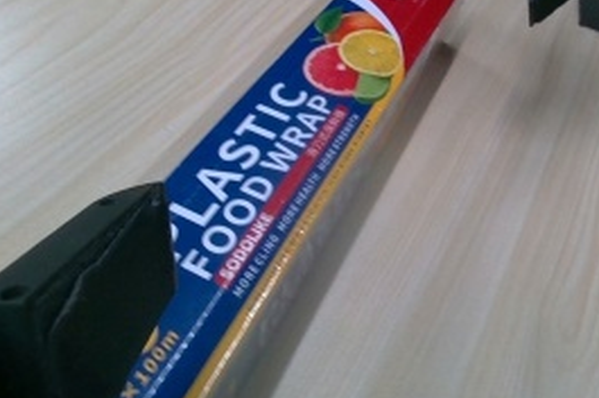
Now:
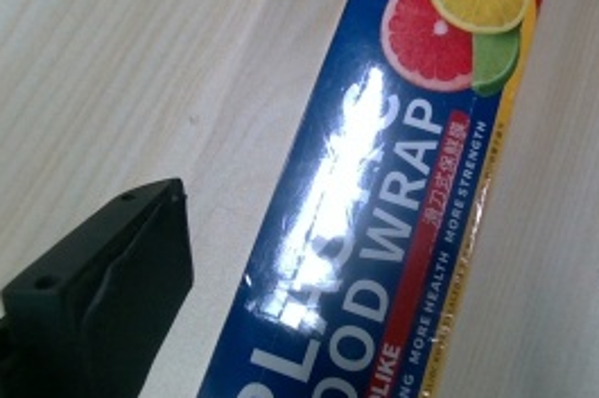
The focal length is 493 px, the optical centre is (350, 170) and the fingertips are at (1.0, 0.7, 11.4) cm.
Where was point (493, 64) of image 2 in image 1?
[370, 89]
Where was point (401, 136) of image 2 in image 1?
[303, 111]
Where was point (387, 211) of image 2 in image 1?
[284, 145]
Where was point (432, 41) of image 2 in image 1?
[335, 72]
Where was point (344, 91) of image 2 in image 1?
[274, 85]
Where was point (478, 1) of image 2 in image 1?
[366, 59]
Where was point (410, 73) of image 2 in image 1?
[317, 83]
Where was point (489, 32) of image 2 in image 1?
[370, 74]
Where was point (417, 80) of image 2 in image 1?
[320, 87]
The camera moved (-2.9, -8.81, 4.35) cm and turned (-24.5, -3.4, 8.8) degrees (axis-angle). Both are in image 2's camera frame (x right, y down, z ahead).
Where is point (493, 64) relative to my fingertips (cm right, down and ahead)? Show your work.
Match in image 1: (370, 89)
Lens distortion: small
Without the rotation = (370, 89) rotated by (24.5, 3.4, -8.8) degrees = (373, -166)
Disparity in y = -166 - 64 = -230 px
Pixels from centre = -166 - 170 = -336 px
Depth = (focal length * move down - pixels from centre * move ahead) / disparity = (493 * (-8.81) - (-336) * 4.35) / (-230) = (-4343.33 - (-1461.6)) / (-230) = -2881.73 / (-230) = 12.5 cm
Right of the camera = (x - centre x) * depth / focal length = (493 - 350) * 12.5 / 493 = 3.6 cm
Down from the camera = (y - centre y) * depth / focal length = (64 - 170) * 12.5 / 493 = -2.7 cm
From the fingertips = (right, down, depth) - fingertips = (3.6, -2.7, 12.5) - (1.0, 0.7, 11.4) = (2.6, -3.4, 1.1) cm
Is that point where the fingertips would close? no
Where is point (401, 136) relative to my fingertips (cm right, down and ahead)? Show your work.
Match in image 1: (303, 111)
Lens distortion: small
Without the rotation = (303, 111) rotated by (24.5, 3.4, -8.8) degrees = (300, -121)
Disparity in y = -121 - 136 = -257 px
Pixels from centre = -121 - 170 = -291 px
Depth = (focal length * move down - pixels from centre * move ahead) / disparity = (493 * (-8.81) - (-291) * 4.35) / (-257) = (-4343.33 - (-1265.85)) / (-257) = -3077.48 / (-257) = 12.0 cm
Right of the camera = (x - centre x) * depth / focal length = (401 - 350) * 12.0 / 493 = 1.2 cm
Down from the camera = (y - centre y) * depth / focal length = (136 - 170) * 12.0 / 493 = -0.8 cm
From the fingertips = (right, down, depth) - fingertips = (1.2, -0.8, 12.0) - (1.0, 0.7, 11.4) = (0.2, -1.5, 0.6) cm
Is that point where the fingertips would close? maybe
